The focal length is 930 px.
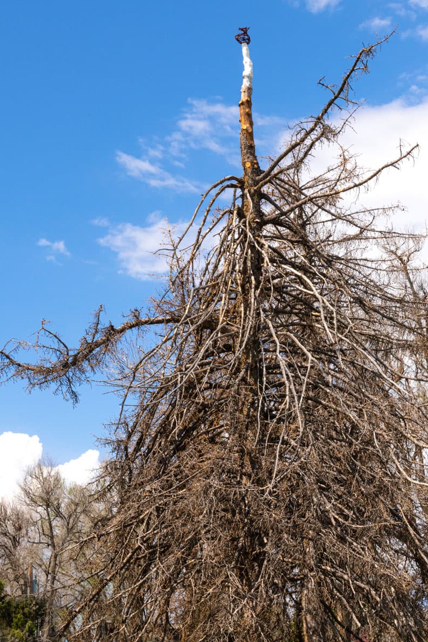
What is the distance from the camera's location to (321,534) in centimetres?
960

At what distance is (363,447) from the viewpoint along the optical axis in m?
10.5

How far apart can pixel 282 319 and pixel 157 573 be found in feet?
12.9

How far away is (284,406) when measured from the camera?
1086 cm

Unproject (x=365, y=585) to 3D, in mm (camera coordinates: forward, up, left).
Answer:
(9697, -2801, -1605)

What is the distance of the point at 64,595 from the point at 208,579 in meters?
3.02

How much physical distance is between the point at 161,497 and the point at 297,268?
3.33m

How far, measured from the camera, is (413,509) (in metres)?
10.6

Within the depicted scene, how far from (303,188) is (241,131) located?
1399mm

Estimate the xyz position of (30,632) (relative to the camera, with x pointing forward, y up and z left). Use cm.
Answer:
(3682, -1247, 733)

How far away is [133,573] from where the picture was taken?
37.1 feet

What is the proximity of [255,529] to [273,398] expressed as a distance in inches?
86.0

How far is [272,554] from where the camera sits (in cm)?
937

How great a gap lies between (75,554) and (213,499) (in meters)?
2.84

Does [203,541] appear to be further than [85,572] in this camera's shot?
No

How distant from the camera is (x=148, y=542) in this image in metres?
11.0

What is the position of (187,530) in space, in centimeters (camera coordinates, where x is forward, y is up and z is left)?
(1015, -231, 29)

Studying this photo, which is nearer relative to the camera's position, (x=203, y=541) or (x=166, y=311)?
(x=203, y=541)

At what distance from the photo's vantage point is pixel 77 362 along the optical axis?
12005 mm

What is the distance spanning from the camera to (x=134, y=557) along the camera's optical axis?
36.2 ft

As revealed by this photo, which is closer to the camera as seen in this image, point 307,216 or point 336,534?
point 336,534
